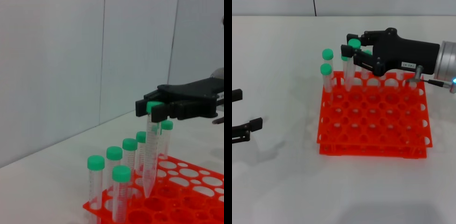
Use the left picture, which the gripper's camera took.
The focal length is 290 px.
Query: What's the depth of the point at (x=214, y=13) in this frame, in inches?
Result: About 35.0 in.
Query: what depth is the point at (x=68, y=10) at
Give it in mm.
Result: About 569 mm.
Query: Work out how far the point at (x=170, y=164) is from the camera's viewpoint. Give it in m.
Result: About 0.510 m.
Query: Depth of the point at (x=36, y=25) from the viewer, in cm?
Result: About 52.0 cm.
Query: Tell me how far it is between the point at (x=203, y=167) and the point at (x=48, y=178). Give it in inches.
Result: About 12.0 in.
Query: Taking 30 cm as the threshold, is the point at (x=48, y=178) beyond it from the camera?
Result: Yes.
